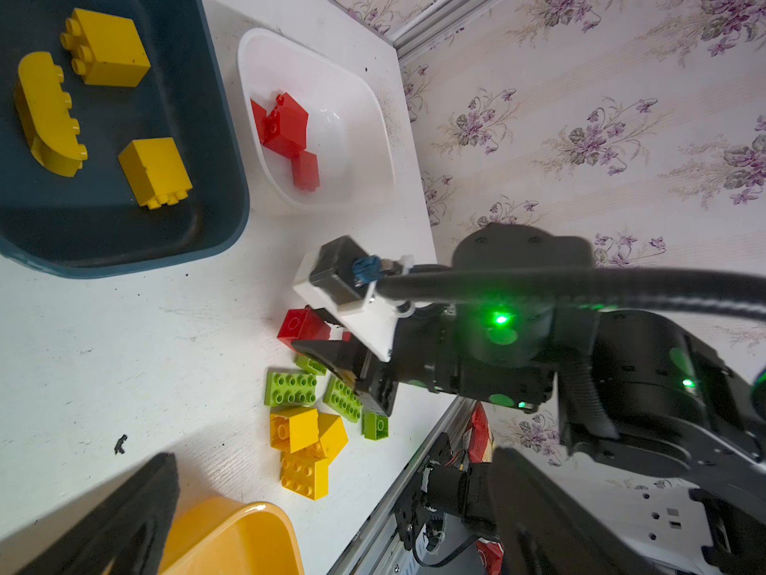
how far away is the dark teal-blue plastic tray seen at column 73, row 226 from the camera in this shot 0.226 metres
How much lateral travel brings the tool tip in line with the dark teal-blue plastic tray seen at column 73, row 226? left: 0.186 metres
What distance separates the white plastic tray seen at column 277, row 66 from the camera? 0.351 metres
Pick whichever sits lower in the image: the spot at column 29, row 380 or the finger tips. the finger tips
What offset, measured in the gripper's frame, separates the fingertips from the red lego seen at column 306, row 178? left: 0.039 metres / up: 0.017 metres / forward: 0.347 metres
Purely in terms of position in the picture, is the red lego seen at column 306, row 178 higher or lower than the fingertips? higher
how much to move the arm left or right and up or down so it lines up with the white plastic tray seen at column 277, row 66 left: 0.066 metres / up: 0.127 metres
